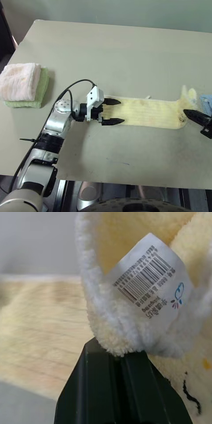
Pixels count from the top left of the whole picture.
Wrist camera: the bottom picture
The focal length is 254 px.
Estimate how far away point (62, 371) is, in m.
0.20
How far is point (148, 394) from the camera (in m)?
0.06
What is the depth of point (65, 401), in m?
0.07
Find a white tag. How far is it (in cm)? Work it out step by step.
Position in the image: (148, 272)
Edges: (126, 255), (181, 308)
Size in pixels = sqrt((181 - 126)^2 + (308 - 255)^2) = 76 px
True size ≈ 2.7 cm
Distance = focal length * true size / size in pixels = 254 * 2.7 / 76 = 9.0 cm
